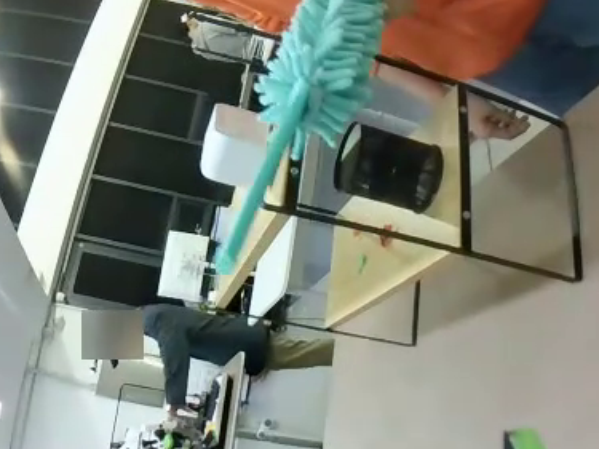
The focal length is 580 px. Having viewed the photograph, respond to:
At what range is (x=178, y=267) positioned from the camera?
4.837m

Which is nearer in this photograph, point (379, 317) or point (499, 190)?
point (499, 190)

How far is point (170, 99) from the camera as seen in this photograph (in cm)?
595.4

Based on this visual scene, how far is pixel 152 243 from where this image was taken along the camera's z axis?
222.85 inches

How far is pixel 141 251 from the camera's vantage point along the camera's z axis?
5.623 metres

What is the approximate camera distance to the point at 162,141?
5857mm

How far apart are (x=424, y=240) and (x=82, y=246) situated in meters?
5.387

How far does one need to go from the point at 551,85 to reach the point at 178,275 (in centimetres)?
420.0

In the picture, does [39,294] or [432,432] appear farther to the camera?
[39,294]

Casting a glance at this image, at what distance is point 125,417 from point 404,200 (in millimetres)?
5410

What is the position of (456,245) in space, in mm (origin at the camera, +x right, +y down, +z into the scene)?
(153, 19, 553)

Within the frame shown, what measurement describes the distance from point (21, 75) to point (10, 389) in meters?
3.109

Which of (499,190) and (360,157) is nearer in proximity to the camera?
(360,157)

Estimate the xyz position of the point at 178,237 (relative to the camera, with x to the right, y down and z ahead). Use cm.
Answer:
(-104.8, 10.3, 494.6)

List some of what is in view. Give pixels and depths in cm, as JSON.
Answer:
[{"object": "duster", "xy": [318, 56], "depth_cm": 41.3}, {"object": "shelf", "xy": [382, 253], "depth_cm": 73.0}]

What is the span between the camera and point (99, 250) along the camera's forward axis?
18.101ft

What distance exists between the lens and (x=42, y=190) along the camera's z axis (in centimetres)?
520.1

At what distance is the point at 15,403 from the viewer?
4.804 meters
